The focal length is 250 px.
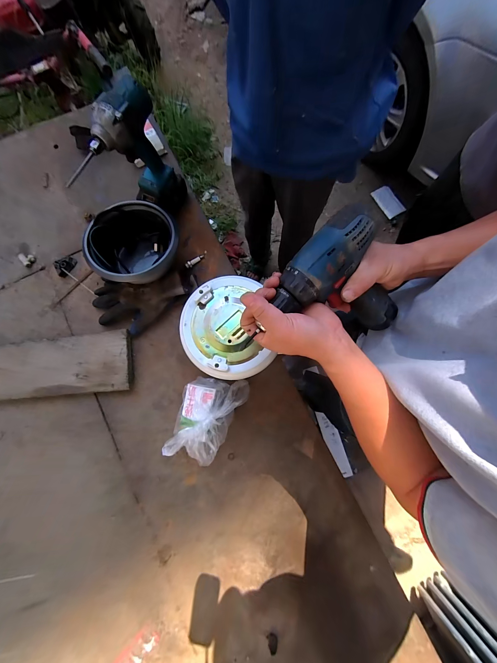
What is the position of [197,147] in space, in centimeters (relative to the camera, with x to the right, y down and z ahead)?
(-34.3, -123.2, 164.2)

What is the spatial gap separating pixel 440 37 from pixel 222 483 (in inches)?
66.37

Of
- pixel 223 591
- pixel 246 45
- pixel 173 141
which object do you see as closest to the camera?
pixel 246 45

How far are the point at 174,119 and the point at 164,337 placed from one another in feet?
5.663

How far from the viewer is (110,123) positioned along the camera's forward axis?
0.396 m

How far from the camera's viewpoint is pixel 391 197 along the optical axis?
1.510 m

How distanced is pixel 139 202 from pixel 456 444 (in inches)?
26.25

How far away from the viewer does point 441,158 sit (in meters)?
1.147

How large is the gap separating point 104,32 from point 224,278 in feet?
8.587

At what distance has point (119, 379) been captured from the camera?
53.4 cm

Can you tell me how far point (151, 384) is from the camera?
56.3 cm

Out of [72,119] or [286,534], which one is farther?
[72,119]

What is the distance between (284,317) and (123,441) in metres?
0.485

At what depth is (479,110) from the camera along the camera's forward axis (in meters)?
1.008

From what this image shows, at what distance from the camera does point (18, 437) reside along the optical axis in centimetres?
55.2

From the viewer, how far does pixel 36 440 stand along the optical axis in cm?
55.0

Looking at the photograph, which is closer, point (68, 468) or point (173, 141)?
point (68, 468)

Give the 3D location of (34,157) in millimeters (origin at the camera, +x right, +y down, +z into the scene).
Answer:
(-581, -472, 667)

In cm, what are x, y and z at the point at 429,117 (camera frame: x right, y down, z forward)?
(79.8, -94.3, 108.4)

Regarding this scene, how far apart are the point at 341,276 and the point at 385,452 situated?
0.219 meters

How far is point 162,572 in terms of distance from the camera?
49.4cm

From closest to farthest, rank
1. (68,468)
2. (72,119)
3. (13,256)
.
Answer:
(68,468) → (13,256) → (72,119)

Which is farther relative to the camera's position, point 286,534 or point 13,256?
point 13,256
